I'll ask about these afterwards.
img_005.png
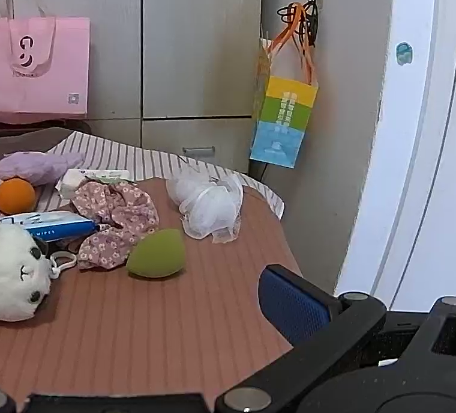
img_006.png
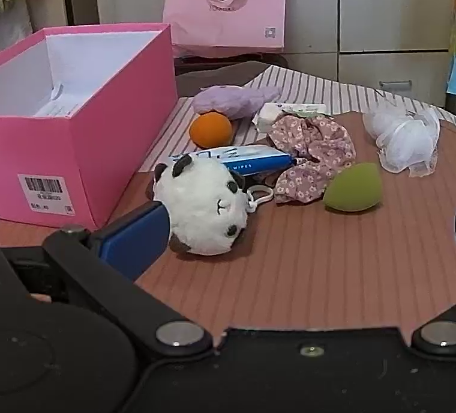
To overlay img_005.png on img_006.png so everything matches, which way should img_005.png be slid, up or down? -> up
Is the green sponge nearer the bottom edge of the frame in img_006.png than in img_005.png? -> no
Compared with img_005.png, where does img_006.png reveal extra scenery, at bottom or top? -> bottom
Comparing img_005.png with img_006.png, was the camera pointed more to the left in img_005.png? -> no
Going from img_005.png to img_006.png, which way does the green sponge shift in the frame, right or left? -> right
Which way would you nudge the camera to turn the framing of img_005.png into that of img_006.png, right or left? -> left
